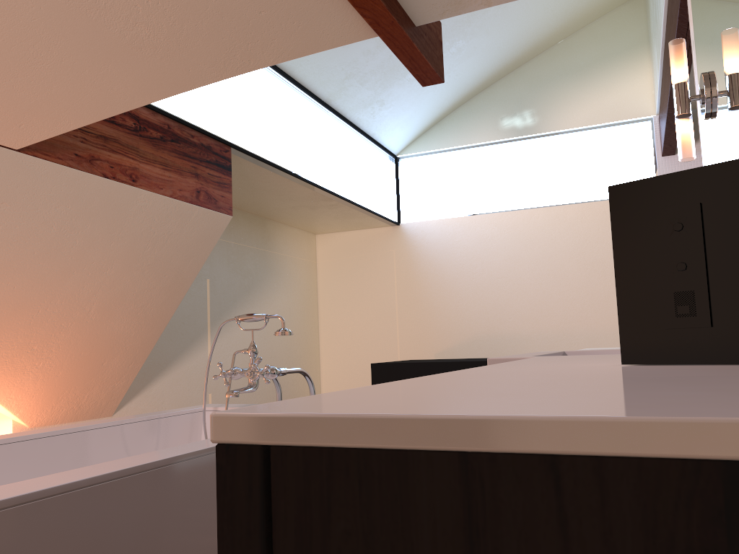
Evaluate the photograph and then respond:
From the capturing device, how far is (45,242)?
7.85 feet

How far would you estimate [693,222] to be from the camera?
519 millimetres

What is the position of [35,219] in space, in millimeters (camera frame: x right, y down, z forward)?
(-1203, -298, 2300)

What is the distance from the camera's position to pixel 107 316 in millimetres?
2907

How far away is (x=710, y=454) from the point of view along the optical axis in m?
0.18

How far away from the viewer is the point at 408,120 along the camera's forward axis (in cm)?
511

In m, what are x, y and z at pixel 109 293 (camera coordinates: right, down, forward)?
(-1.15, -0.04, 2.83)

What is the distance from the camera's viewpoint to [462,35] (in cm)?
444

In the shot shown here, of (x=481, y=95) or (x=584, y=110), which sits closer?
(x=584, y=110)

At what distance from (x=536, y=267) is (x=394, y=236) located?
1229mm

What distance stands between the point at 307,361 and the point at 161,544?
4112 mm

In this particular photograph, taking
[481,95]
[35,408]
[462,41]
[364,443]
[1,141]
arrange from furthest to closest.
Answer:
1. [481,95]
2. [462,41]
3. [35,408]
4. [1,141]
5. [364,443]

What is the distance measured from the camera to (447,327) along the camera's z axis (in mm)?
5228

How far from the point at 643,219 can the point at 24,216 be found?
225cm

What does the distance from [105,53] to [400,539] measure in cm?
209

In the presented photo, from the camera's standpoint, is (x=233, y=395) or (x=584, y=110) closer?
(x=233, y=395)

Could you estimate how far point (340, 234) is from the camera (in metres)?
5.67

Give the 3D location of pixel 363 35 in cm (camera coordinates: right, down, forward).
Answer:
(-2, -102, 244)

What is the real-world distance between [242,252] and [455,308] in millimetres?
1764

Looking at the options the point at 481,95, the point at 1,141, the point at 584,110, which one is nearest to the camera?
the point at 1,141

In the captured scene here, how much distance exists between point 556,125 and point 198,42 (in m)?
3.61

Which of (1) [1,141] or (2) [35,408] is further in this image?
(2) [35,408]

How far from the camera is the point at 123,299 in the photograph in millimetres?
2922
